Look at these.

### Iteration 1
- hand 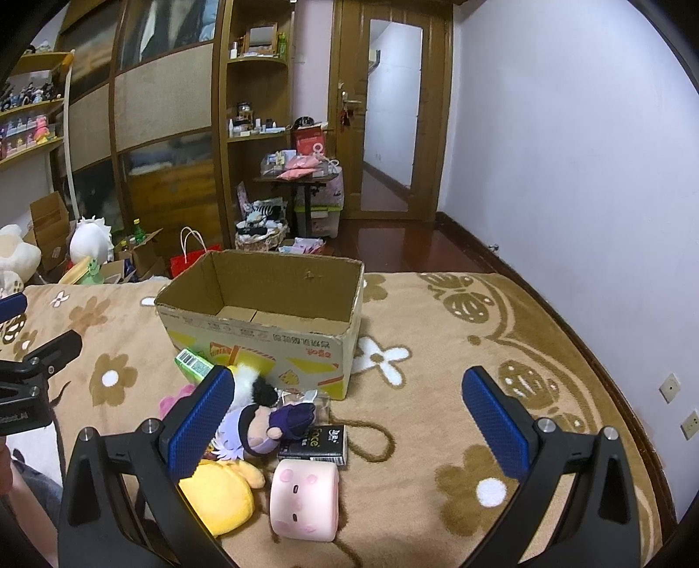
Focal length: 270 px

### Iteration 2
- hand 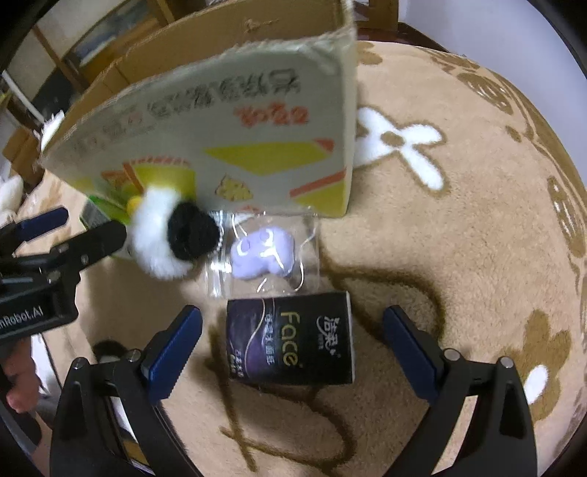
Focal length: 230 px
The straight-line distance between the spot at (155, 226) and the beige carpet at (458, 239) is 18 cm.
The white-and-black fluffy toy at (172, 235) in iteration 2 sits 12 cm from the camera.
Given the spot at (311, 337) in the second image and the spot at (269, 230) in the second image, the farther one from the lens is the spot at (269, 230) in the second image.
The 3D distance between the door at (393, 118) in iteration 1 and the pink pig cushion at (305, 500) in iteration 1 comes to 212 cm.
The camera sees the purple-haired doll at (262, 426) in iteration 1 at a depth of 22 cm.
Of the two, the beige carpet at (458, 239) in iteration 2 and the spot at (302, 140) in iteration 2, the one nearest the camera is the spot at (302, 140) in iteration 2.
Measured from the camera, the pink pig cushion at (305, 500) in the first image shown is 16 cm away.
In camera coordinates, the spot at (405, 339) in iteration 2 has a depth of 8 cm.
